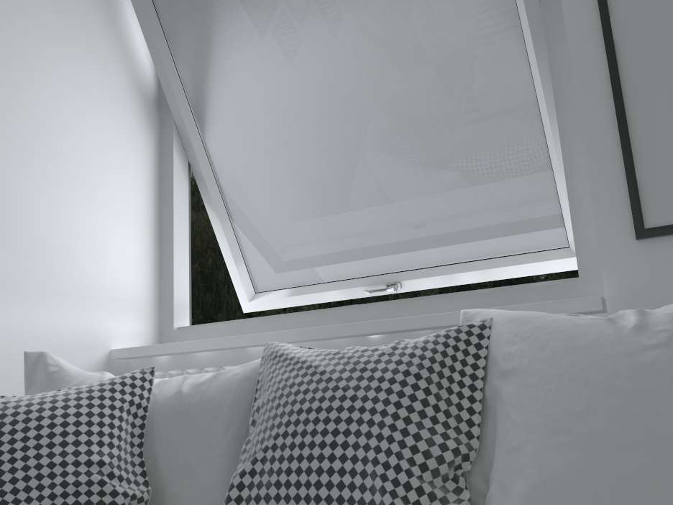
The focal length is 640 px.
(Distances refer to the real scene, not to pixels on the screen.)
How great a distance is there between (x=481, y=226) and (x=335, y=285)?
22.7 inches

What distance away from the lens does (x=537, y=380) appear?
970mm

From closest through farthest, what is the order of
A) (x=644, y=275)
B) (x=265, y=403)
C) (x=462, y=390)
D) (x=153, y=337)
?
(x=462, y=390), (x=265, y=403), (x=644, y=275), (x=153, y=337)

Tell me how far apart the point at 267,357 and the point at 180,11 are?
1.37 metres

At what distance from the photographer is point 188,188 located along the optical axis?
2.31 meters

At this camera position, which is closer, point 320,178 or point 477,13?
point 477,13

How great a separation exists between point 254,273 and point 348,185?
21.6 inches

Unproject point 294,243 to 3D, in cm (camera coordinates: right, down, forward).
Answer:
(-15, -3, 232)

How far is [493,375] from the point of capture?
1076 millimetres

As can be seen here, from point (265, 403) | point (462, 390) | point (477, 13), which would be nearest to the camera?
point (462, 390)

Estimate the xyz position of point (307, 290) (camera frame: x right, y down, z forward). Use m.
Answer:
(-0.11, 0.14, 2.35)

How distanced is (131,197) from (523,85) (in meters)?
1.30

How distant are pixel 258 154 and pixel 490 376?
1394mm

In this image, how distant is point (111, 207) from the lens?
206cm

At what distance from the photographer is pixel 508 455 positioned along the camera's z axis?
0.93 meters

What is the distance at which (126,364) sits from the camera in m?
2.02

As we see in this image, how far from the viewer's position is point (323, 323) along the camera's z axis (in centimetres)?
186

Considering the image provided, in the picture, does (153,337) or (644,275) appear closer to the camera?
(644,275)

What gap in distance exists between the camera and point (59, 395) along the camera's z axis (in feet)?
4.09

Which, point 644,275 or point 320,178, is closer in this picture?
point 644,275

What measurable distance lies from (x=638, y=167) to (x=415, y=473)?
33.5 inches

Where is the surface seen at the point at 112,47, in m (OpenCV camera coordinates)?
(-0.77, -0.70, 2.17)

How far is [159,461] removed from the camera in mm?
1277
